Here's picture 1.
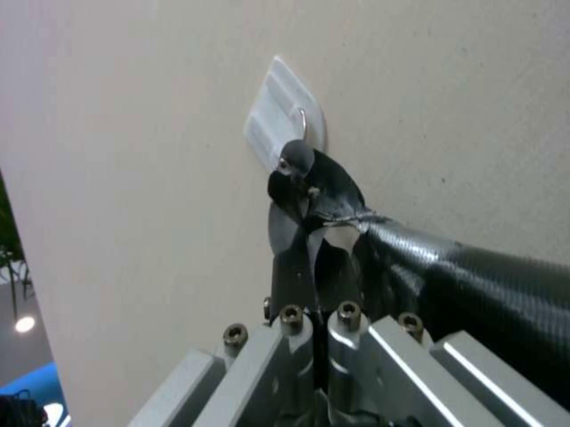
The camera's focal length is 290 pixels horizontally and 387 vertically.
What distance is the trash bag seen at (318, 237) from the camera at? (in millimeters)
~118 millimeters
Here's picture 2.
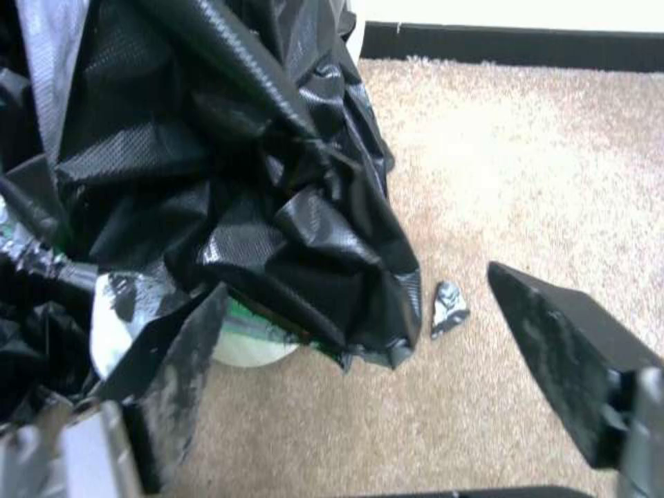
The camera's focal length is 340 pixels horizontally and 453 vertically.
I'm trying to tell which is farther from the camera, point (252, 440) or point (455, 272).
Point (455, 272)
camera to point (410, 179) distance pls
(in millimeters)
~497 millimeters
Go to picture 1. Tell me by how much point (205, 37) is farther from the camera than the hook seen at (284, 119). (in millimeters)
~35 millimeters
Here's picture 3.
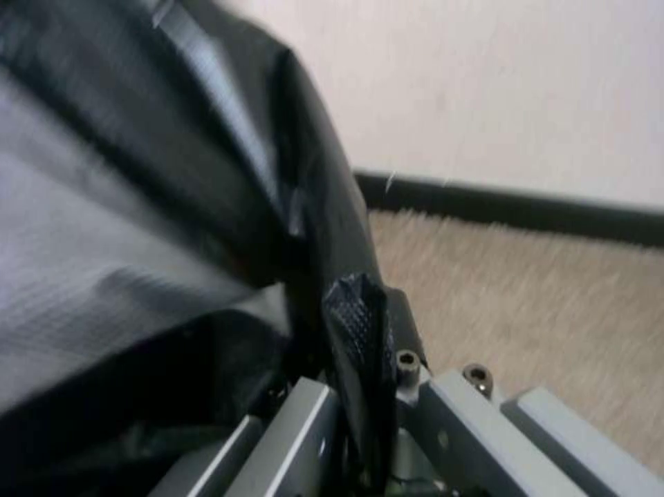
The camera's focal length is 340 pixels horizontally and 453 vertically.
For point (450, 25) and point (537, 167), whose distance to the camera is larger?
Point (537, 167)
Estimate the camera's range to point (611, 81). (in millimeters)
~334 millimeters
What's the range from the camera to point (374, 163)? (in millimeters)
~444 millimeters
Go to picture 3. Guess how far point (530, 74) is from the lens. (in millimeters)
~345 millimeters
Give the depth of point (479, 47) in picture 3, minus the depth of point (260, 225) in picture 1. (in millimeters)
169 millimeters
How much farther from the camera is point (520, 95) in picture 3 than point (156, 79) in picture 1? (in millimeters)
128 millimeters
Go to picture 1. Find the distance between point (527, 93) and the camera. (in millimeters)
~90 millimeters
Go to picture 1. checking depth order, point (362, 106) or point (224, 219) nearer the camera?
Point (362, 106)
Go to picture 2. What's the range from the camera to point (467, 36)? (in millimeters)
~576 millimeters
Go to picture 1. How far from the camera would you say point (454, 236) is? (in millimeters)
~107 millimeters
